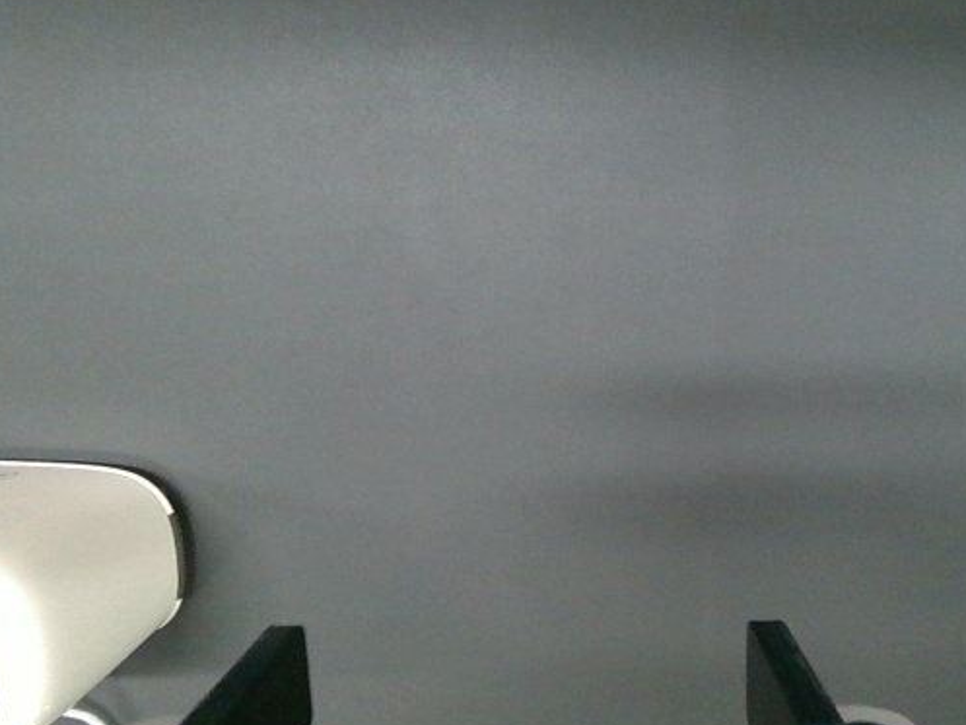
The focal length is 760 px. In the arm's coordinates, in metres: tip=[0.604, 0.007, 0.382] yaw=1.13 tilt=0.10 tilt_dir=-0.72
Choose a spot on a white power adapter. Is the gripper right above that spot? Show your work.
White power adapter: pixel (63, 549)
Going straight down, the gripper lands at: (578, 374)
Error right in the image ≈ -0.316 m
Error up in the image ≈ -0.085 m
Image right, in the arm's axes = (cos(yaw), sin(yaw)) = (cos(1.13), sin(1.13)) = (0.427, 0.904)
Image up, in the arm's axes = (-sin(yaw), cos(yaw)) = (-0.904, 0.427)
Move = error right × image right + error up × image up = -0.316 × (0.427, 0.904) + (-0.085) × (-0.904, 0.427) = (-0.058, -0.322) m
New position = tip + move = (0.604, 0.007) + (-0.058, -0.322) = (0.546, -0.315) m
Length of the move = √((-0.058)² + (-0.322)²) = 0.327 m
Lined up (within 0.02 m)? 0.327 ≥ 0.02, so no
